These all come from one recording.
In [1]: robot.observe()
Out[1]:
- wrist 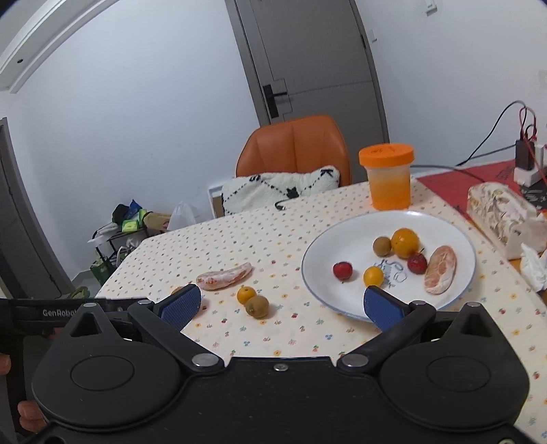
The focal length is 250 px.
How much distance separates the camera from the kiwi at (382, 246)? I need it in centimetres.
Its depth is about 31 centimetres.
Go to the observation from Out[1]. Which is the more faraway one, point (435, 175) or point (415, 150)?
Point (415, 150) sits farther back.
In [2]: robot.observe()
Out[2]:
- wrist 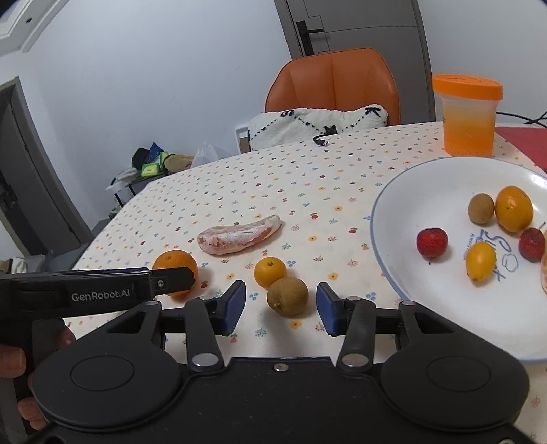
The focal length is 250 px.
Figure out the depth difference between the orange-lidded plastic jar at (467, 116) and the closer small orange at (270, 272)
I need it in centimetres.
Around 5 centimetres deeper.
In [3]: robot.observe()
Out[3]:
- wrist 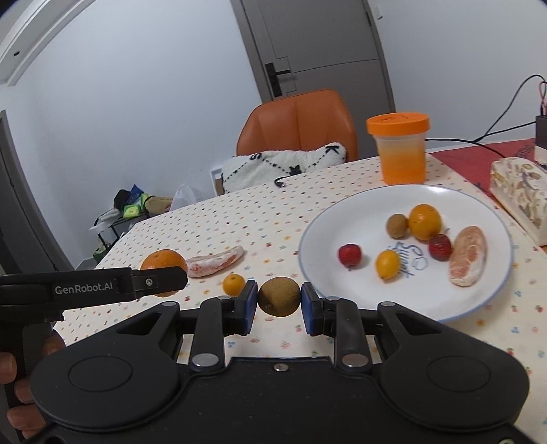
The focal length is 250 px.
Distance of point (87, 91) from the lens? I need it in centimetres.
It's 138 centimetres away.
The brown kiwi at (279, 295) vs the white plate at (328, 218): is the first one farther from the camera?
No.
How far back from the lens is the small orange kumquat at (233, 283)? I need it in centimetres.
Its depth is about 25 centimetres.
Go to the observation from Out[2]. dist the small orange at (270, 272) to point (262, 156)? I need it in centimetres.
Roughly 30 centimetres.
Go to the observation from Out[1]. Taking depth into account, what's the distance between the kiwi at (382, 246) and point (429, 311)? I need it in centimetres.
Roughly 24 centimetres.
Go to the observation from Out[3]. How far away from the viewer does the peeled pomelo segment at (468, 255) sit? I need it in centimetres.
About 17 centimetres from the camera.
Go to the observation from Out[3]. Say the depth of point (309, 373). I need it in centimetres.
Close to 5 centimetres.
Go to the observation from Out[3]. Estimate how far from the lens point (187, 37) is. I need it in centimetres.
128 centimetres or so.
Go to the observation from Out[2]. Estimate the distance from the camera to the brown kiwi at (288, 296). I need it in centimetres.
I'd say 16 centimetres.
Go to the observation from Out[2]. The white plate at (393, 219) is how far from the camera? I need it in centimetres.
Looks like 18 centimetres.
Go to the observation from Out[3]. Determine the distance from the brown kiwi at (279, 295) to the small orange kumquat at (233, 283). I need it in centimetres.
About 14 centimetres apart.
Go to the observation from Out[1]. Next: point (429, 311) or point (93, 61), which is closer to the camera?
The closer one is point (429, 311).
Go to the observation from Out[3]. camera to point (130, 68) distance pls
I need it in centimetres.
Estimated at 135 centimetres.
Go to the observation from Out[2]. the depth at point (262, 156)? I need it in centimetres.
44 centimetres.
